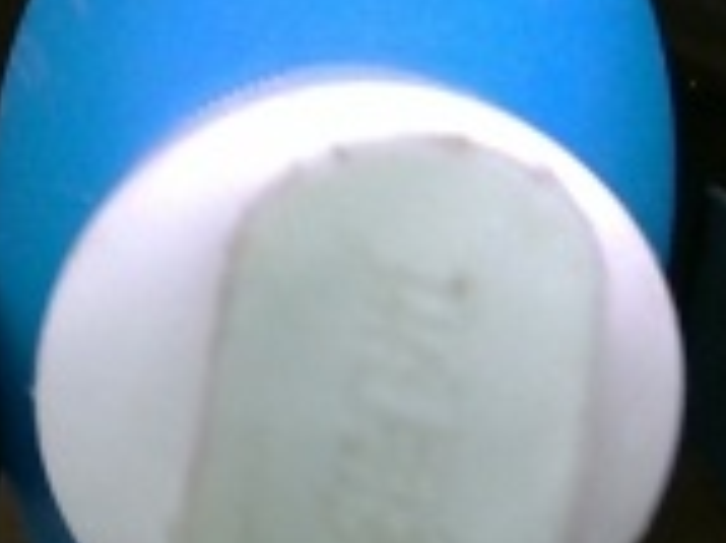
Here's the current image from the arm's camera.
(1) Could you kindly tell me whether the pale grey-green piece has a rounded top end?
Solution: Yes, it does.
(2) how far away is pixel <281, 520> from the camera in this shot
Solution: 2.6 inches
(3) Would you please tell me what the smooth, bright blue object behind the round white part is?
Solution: It looks like a blue bottle or similar container, though only part of it is in view.
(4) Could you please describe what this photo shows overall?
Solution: This is a blurry close-up of a smooth, bright blue object with a large round white part on it. A pale grey-green piece with a rounded end and faint raised markings lies across the white part. The background is very dark.
